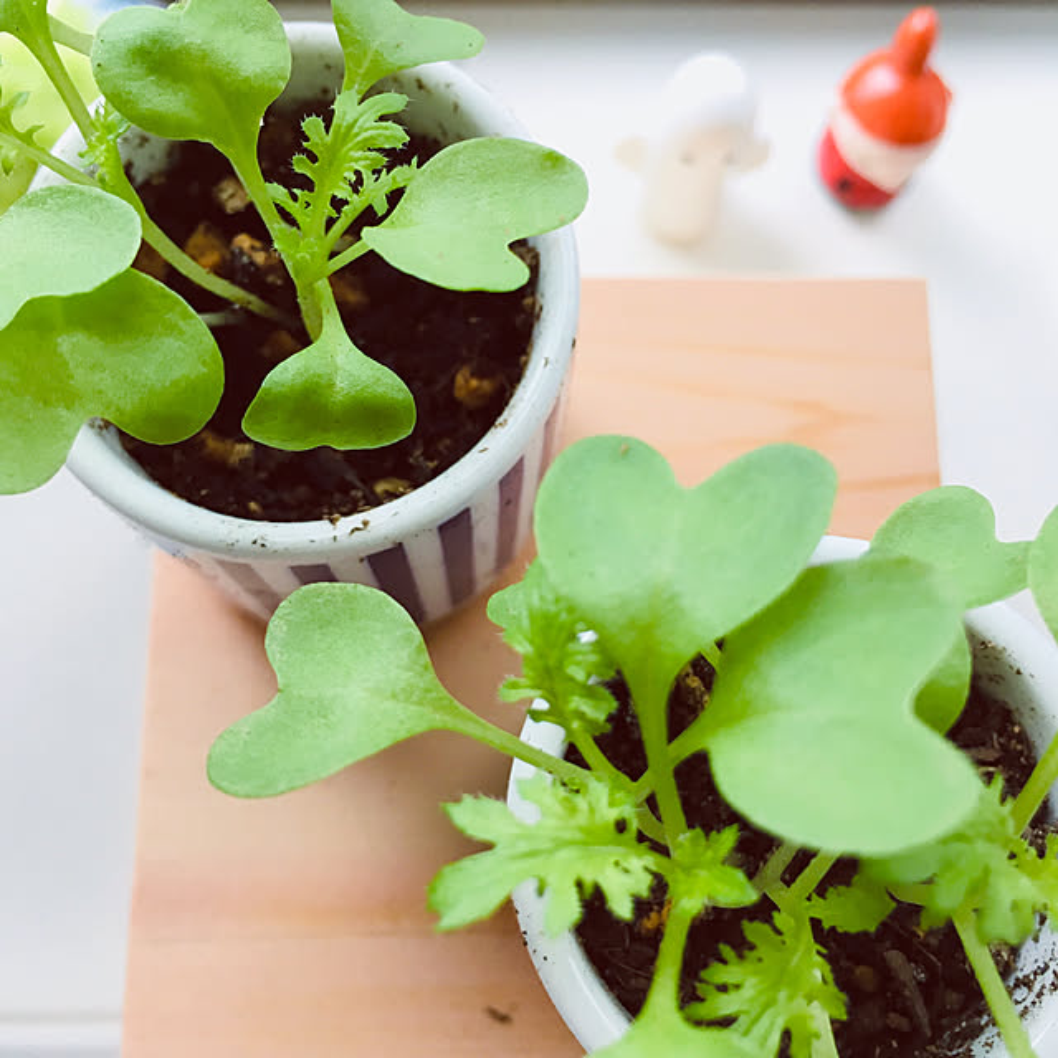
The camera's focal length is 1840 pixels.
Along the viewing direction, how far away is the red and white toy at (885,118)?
approximately 31.1 cm

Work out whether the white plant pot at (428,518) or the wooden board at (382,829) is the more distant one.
the wooden board

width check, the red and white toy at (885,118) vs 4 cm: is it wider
no

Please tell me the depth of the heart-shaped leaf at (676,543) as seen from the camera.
approximately 19.0 cm

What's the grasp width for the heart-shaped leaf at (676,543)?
approximately 3.0 cm

